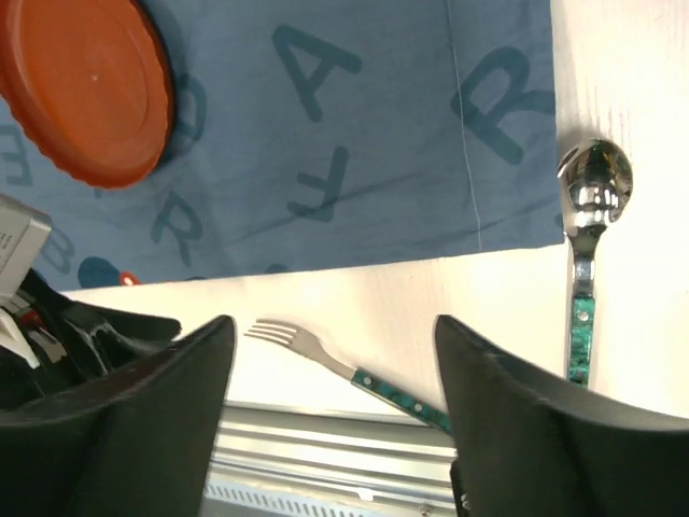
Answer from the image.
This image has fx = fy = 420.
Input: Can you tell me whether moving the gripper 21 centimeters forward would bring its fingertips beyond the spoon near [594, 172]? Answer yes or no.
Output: Yes
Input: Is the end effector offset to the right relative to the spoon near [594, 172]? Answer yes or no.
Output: No
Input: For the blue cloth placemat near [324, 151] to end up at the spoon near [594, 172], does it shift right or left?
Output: Right
